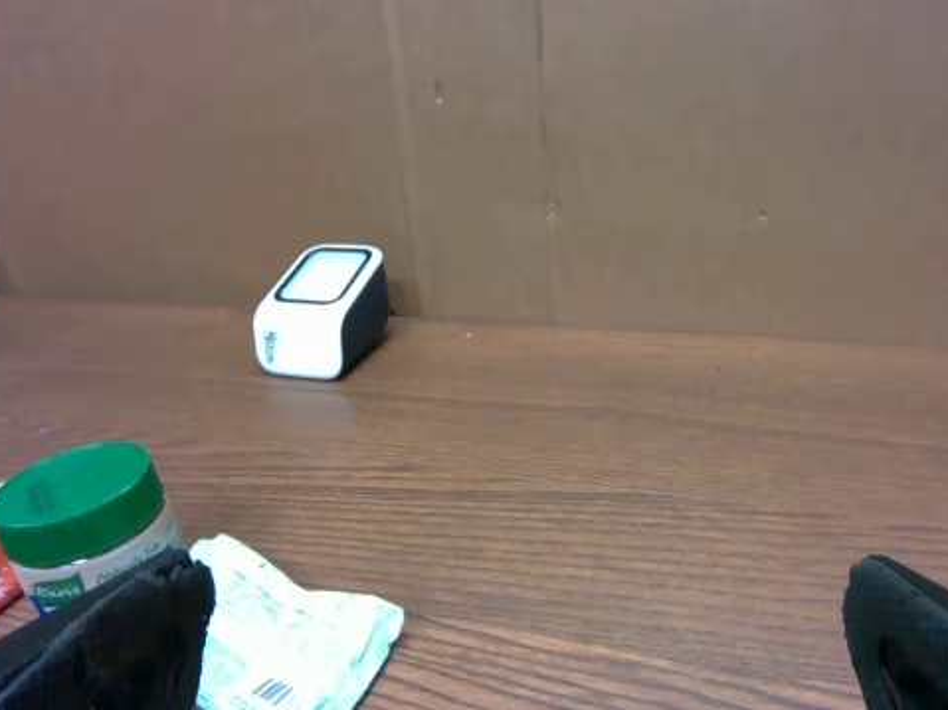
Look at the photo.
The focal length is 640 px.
- the green lid lateral displacement from the jaws: left by 207 mm
- the green lid forward separation from the jaw tips along the tool axis: 159 mm
